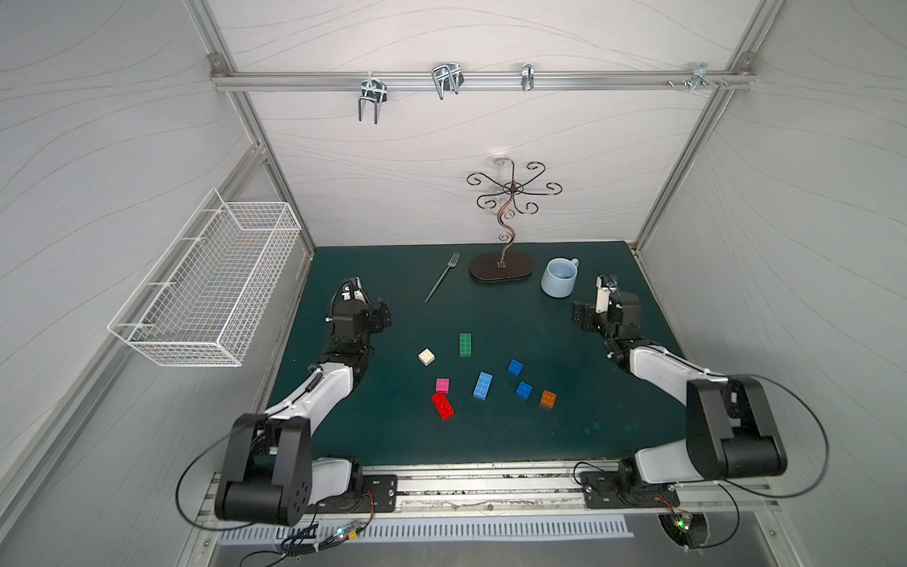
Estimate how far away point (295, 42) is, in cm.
77.2
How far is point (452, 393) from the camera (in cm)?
90.4
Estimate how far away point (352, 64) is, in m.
0.81
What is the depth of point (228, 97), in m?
0.84
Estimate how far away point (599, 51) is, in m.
0.81
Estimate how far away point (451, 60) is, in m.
0.81
